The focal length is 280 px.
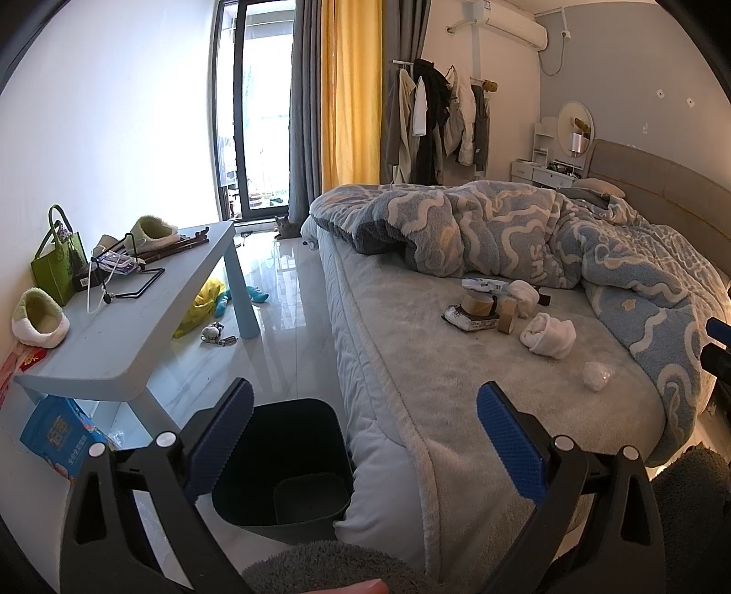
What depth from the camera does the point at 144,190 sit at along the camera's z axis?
957 millimetres

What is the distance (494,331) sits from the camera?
0.367m

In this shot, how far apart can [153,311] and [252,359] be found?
0.584m

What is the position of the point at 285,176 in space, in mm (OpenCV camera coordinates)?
(-671, -1101, 2201)

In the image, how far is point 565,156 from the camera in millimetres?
1760

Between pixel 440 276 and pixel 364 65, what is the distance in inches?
74.87

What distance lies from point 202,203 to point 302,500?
2010 mm

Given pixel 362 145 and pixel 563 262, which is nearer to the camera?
pixel 563 262

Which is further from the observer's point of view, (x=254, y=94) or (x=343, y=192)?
(x=254, y=94)

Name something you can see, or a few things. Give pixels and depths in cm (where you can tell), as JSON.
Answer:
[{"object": "cat", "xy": [286, 227], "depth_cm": 199.2}, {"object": "yellow bag", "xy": [203, 304], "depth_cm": 110.6}, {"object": "blue-grey bench", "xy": [133, 320], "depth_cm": 36.8}, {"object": "crumpled clear plastic wrapper", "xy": [596, 376]}, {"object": "black trash bin", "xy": [283, 462], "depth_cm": 53.7}]

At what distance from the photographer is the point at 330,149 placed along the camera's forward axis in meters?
1.790

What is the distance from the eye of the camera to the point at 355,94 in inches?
62.38

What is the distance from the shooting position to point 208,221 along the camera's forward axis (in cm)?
188.1

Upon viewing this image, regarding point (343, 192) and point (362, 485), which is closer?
point (362, 485)

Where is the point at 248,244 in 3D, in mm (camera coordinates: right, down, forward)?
(-856, -441, 1955)

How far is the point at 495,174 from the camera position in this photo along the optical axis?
221.5cm

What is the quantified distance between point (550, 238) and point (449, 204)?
303 millimetres

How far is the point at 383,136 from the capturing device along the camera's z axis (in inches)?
67.74
